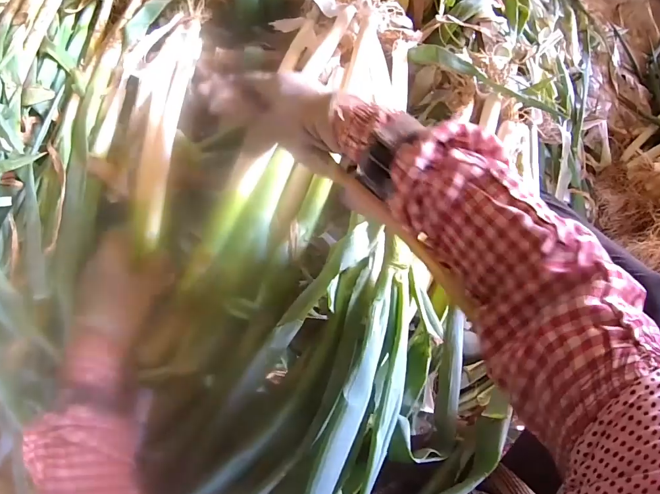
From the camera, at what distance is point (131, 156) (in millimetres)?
461

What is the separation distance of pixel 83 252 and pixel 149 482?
263 millimetres

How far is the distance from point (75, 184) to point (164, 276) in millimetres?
166

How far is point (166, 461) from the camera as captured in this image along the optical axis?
13.03 inches

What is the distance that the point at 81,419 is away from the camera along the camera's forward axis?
0.252 m

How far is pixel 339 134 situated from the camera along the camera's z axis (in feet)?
0.994

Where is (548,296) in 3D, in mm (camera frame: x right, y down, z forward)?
(134, 28, 218)

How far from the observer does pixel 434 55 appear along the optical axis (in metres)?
0.470

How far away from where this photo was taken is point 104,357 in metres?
0.294

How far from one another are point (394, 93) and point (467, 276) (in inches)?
10.98

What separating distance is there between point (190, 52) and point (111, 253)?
0.310m

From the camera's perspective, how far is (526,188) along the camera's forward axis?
0.255 metres

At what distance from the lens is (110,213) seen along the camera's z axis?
1.462ft

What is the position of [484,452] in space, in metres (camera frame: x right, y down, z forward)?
(0.169, 0.205, 0.356)

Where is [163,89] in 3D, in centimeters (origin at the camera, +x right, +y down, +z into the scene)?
(-20.5, -20.4, 45.8)

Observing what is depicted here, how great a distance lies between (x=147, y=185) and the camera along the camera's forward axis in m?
0.404

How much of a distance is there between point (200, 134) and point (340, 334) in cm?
44.6
